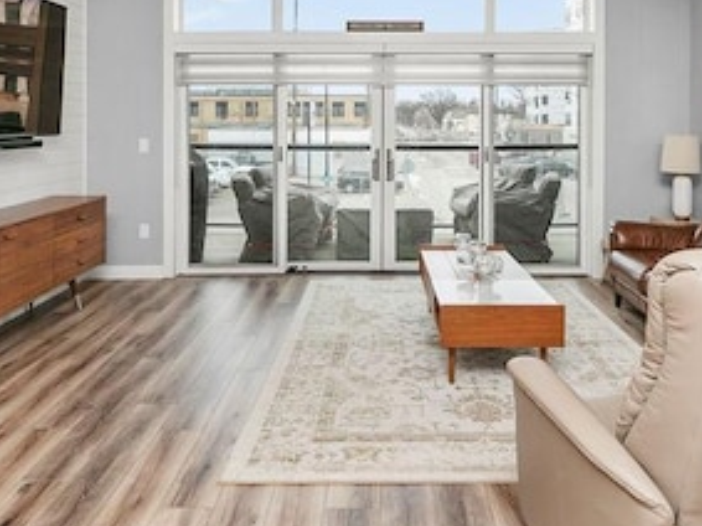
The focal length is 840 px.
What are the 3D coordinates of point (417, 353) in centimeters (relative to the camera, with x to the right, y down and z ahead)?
(39, 50, 476)

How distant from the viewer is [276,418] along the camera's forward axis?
12.5 ft

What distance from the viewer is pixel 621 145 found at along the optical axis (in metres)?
6.92

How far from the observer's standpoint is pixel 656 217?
272 inches

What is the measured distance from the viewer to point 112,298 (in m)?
6.48

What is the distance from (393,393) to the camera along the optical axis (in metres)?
4.09

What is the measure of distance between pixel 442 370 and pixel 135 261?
3746mm

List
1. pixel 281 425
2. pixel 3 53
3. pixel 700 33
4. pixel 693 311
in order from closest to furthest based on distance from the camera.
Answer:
1. pixel 693 311
2. pixel 281 425
3. pixel 3 53
4. pixel 700 33

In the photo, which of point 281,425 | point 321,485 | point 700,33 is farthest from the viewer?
point 700,33

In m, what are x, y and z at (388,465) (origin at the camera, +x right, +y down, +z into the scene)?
(0.15, 0.77, 3.25)

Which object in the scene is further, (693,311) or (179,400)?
(179,400)

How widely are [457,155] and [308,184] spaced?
4.33 ft

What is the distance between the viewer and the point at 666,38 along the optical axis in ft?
22.3

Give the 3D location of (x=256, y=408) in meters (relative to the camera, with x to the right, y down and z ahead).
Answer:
(-0.42, 0.66, 3.94)

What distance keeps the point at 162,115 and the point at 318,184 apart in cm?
142

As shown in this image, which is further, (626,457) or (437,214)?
(437,214)

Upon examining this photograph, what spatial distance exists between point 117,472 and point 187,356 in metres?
1.61

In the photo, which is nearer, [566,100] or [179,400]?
[179,400]

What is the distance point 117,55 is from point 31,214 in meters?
2.31

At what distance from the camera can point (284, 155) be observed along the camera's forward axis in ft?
23.9

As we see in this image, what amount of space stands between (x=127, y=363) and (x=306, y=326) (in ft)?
3.93

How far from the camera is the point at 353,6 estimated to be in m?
7.04

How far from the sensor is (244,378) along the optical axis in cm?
443
